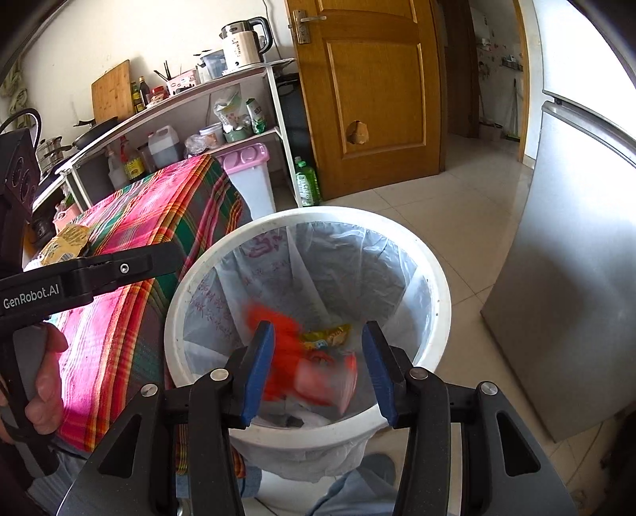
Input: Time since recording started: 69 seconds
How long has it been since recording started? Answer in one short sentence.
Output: It has been 69 seconds since recording started.
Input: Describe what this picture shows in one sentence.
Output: A hand-held gripper with blue-tipped fingers is over a lined white bin with red and yellow items inside, in a kitchen with shelves, a checked cloth, a wooden door and a silver fridge.
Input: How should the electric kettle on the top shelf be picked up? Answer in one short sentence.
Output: Grip it by its black handle and keep it upright in case there is water inside.
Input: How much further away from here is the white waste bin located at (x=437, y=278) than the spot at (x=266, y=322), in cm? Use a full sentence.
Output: The depth gap between the spot at (x=266, y=322) and the farther white waste bin located at (x=437, y=278) is 6.0 centimetres.
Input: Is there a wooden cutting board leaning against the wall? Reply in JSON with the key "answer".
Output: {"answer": "yes"}
